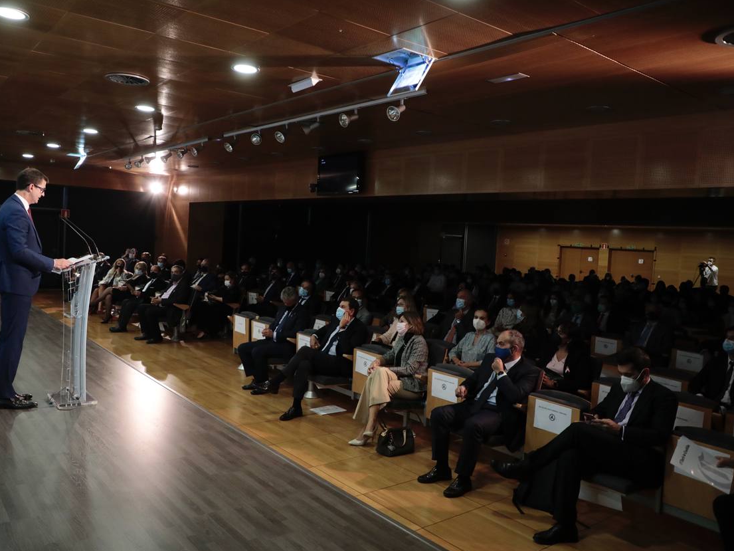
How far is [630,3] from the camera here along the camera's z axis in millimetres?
3413

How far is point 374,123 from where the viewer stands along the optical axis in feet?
25.0

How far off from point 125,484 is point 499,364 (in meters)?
2.58

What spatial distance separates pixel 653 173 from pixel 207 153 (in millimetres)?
7823

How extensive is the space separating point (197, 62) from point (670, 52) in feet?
12.2

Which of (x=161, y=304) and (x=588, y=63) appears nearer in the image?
(x=588, y=63)

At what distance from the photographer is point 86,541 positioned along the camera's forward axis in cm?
286

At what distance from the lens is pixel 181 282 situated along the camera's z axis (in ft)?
29.9

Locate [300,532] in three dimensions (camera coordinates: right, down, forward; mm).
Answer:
(-359, 1385, 3167)

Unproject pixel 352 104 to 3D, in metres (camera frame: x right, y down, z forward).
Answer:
(-0.16, -1.85, 6.35)

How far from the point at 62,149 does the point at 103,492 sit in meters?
9.70

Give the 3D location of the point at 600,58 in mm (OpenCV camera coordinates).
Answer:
(1727, -1607, 4415)

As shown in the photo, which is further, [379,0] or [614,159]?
[614,159]

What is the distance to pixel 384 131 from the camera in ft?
26.6

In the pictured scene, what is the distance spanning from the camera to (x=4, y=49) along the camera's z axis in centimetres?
491

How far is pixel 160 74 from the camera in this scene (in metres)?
5.49

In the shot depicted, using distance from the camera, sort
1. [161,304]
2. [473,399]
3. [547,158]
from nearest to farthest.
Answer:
[473,399], [547,158], [161,304]

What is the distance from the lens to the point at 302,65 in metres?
5.05

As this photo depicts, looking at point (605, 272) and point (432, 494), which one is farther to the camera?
point (605, 272)

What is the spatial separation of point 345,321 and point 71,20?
11.5ft

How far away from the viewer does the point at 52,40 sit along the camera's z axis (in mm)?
4618

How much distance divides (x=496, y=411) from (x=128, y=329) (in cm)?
739

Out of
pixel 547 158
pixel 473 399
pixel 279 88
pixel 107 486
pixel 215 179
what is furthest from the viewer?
pixel 215 179
